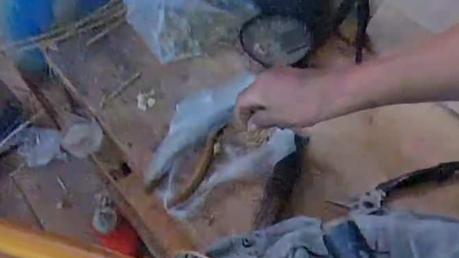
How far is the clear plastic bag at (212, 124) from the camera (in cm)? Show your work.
Endpoints: (164, 205), (294, 134)
Actual size ≈ 18.4 cm
Apparent size = √((294 - 164)² + (205 - 134)²) = 148 px
Focal length ≈ 400 px
Distance from the camera = focal length × actual size / apparent size = 400 × 18.4 / 148 = 49.7 cm
